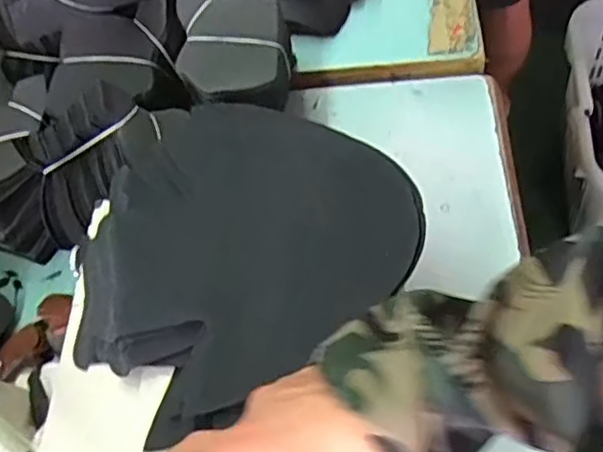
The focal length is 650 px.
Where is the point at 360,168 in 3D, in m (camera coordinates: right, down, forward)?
(0.044, -0.043, 0.481)

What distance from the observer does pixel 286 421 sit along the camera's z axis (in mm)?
324

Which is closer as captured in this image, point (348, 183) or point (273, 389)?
point (273, 389)

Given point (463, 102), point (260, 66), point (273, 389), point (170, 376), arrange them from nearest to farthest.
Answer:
point (273, 389)
point (170, 376)
point (260, 66)
point (463, 102)

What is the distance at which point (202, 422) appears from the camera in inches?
16.01

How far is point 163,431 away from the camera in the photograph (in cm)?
42.1

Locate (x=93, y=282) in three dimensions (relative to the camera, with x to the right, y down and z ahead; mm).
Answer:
(-147, 40, 472)

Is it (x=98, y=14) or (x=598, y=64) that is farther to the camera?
(x=598, y=64)

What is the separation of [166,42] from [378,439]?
46.7 centimetres

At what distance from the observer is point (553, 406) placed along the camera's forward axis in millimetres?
304

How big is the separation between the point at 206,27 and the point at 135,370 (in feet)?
1.10

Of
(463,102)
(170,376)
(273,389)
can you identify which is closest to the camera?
(273,389)

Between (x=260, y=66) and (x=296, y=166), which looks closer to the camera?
(x=296, y=166)

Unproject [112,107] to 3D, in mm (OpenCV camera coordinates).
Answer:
(-156, -98, 543)

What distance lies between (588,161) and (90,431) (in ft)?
3.06

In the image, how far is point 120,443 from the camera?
1.394 ft

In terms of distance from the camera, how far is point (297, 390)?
33.8 cm

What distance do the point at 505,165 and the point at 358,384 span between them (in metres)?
0.40

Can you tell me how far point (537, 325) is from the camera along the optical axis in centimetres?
31.6

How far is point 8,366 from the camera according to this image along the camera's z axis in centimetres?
57.1

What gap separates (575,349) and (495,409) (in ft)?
0.17

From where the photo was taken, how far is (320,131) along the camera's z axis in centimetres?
49.8

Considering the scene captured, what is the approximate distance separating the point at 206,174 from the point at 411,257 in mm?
166
